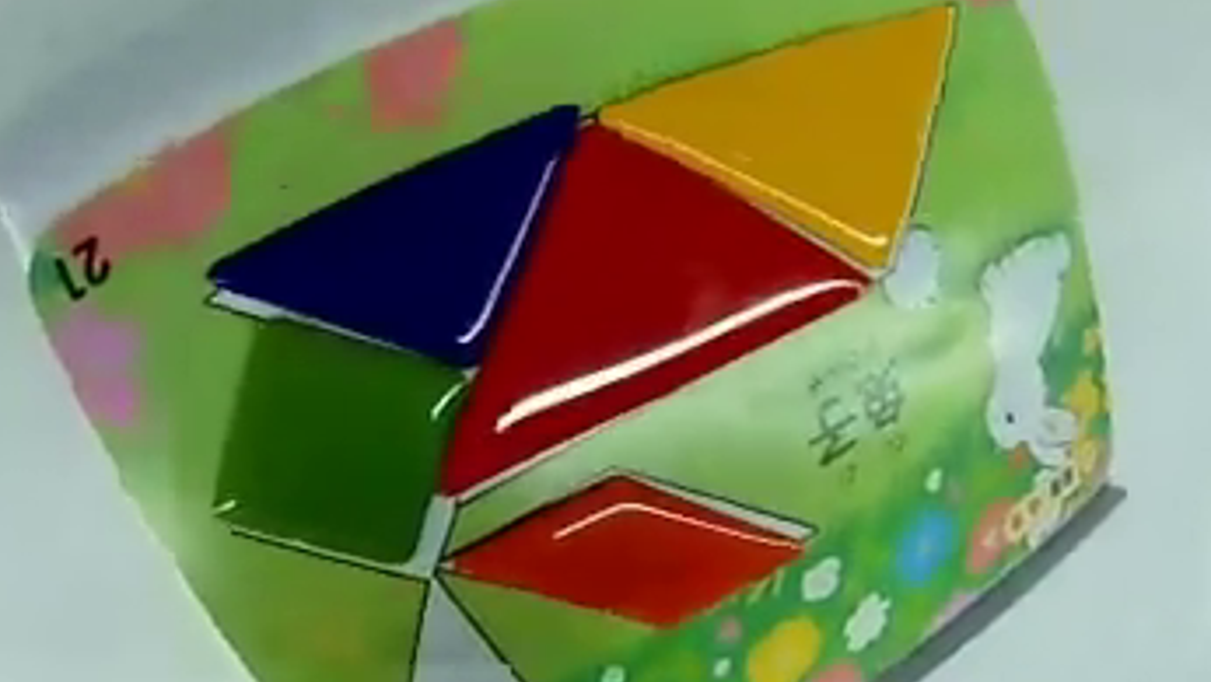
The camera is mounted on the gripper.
Scanning the photo from its right edge to its left, does the centre come before or after the green square?
before
Reading the image from its right edge, does the green square come later than the big red triangle at column 656, row 281?
yes
Would 'it's to the left of the orange triangle at column 810, row 127' be a correct hint for locating the small blue triangle at column 407, row 264 in this photo?
yes
Which side border of the image, left or right, has less space between it and the small blue triangle at column 407, row 264?
left
If a banner gradually covered the image from the top down, which of the green square or the orange triangle at column 810, row 127 would be hidden first?
the orange triangle
Should a centred tool travel towards or away from the right side of the frame to grab the orange triangle at column 810, row 127?
towards
